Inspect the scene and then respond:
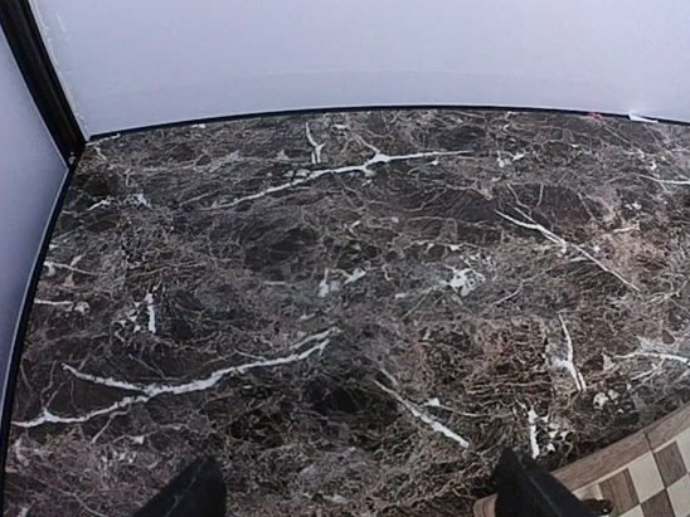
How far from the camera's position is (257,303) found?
0.35 metres

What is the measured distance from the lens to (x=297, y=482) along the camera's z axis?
26.8 cm

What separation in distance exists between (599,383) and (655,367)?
6.8 cm

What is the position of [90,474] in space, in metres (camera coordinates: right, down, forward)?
(-0.192, 0.163, 0.258)

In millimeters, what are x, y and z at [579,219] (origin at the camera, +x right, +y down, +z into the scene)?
(248, -41, 410)

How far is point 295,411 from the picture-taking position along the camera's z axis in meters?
0.30

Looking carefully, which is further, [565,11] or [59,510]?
[565,11]

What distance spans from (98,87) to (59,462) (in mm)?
414

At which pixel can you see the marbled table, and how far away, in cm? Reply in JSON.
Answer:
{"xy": [336, 263], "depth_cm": 37.2}

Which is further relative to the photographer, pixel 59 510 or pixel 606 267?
pixel 606 267

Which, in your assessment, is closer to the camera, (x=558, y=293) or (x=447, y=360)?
(x=447, y=360)

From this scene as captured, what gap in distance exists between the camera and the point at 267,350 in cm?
32.4

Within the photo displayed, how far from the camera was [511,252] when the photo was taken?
383 mm

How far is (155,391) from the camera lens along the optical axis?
11.84 inches

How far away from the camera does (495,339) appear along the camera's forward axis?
1.094 feet

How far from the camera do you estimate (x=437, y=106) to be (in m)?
0.52

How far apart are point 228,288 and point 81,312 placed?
0.14 meters

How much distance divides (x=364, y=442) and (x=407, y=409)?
0.04 metres
